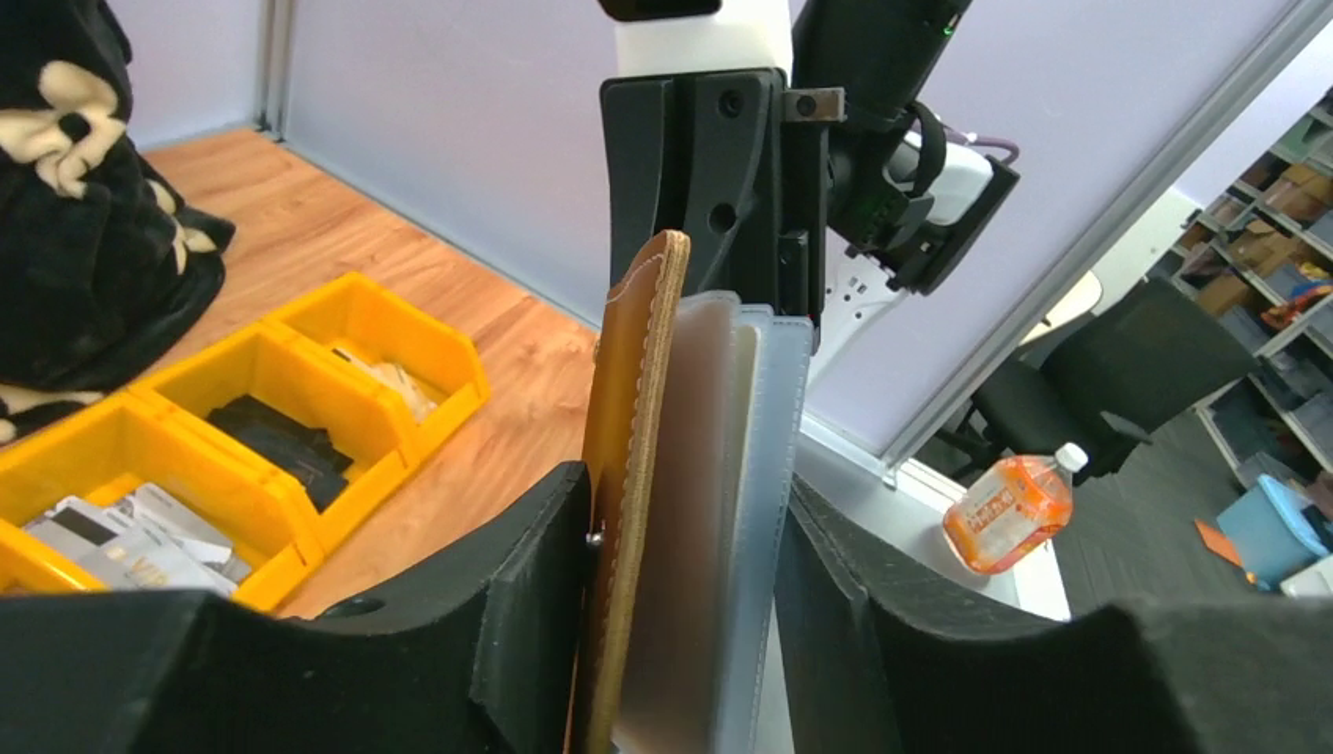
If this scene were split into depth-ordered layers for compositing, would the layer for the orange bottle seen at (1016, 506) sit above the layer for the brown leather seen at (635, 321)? No
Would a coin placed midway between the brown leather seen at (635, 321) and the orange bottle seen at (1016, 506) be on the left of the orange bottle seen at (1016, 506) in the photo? Yes
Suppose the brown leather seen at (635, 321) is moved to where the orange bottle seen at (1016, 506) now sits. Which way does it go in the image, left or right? Right
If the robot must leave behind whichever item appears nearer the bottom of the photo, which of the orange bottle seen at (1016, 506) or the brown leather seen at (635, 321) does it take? The brown leather
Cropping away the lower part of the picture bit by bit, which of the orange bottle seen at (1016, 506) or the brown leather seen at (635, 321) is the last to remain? The brown leather
